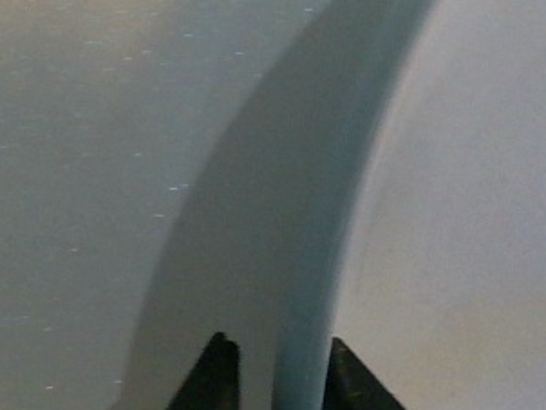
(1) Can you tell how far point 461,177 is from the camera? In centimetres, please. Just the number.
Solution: 12.3
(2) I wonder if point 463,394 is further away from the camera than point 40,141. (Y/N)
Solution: Y.
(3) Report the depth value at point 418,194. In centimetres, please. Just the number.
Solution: 11.8
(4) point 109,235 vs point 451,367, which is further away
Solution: point 451,367
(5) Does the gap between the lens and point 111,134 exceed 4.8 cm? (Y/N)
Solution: Y.
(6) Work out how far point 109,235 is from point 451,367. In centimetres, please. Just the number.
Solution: 6.1
